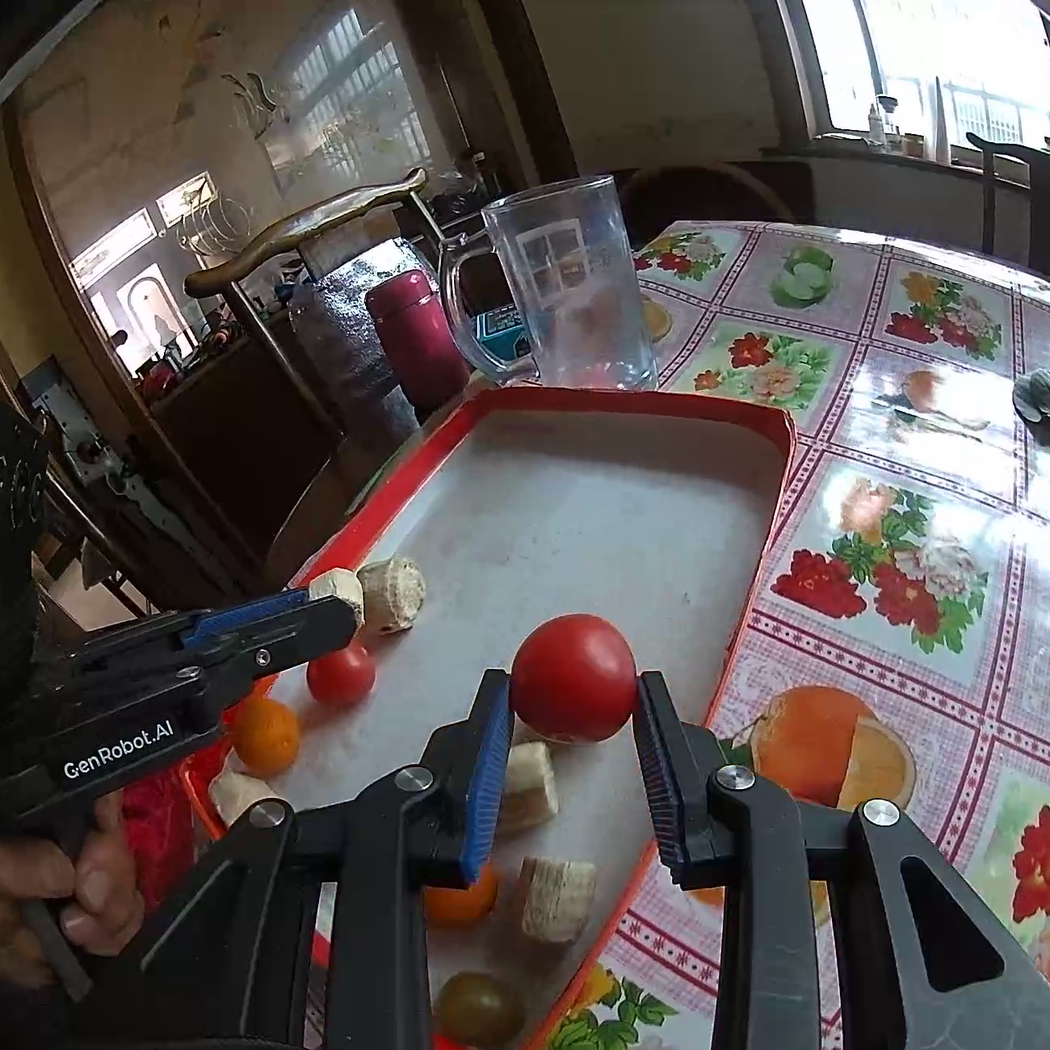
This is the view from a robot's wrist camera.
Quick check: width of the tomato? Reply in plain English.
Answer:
I'd estimate 3.0 cm.
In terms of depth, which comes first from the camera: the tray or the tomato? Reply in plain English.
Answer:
The nearer one is the tomato.
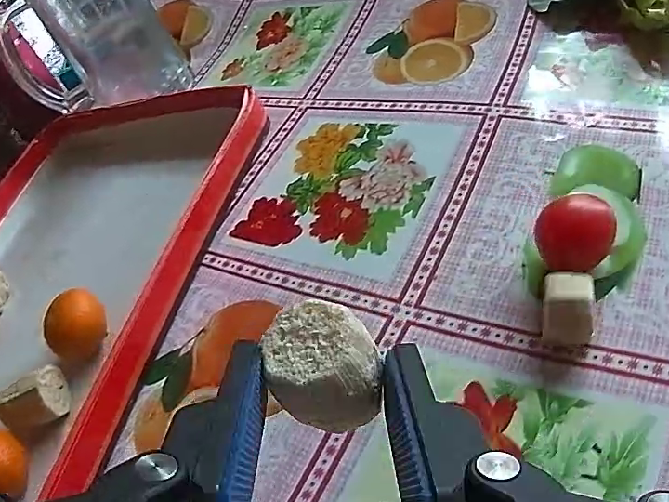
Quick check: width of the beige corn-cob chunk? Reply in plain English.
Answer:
I'd estimate 2.5 cm.
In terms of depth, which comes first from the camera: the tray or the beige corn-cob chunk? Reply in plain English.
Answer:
The nearer one is the beige corn-cob chunk.
